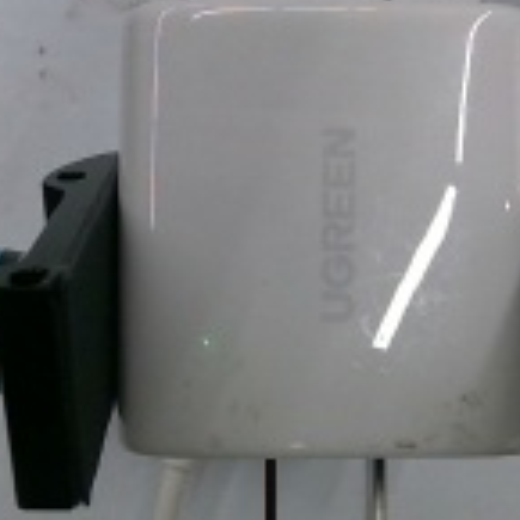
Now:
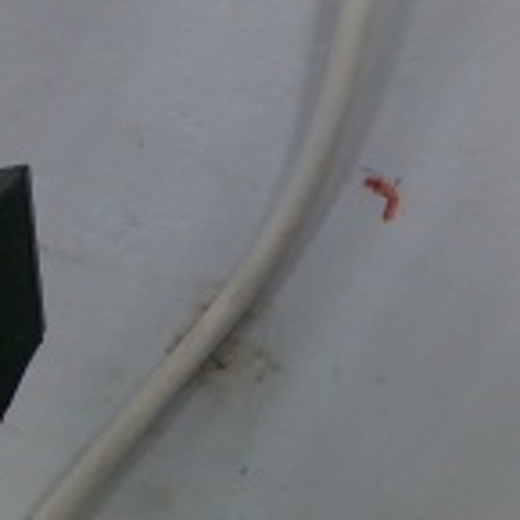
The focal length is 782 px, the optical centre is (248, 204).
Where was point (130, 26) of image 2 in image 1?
out of view
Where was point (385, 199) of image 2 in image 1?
out of view
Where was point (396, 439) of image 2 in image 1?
out of view
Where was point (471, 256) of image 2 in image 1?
out of view
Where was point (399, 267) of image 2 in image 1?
out of view
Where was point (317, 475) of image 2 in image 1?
out of view
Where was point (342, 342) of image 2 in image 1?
out of view
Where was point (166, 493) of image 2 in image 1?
out of view
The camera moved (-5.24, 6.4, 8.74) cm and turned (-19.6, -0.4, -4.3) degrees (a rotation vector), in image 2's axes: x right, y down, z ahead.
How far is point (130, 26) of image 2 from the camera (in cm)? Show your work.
Same point in image 1: out of view, so can't triangulate
Depth: about 17.6 cm
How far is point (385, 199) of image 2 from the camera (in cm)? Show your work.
Same point in image 1: out of view, so can't triangulate
Depth: about 18.3 cm
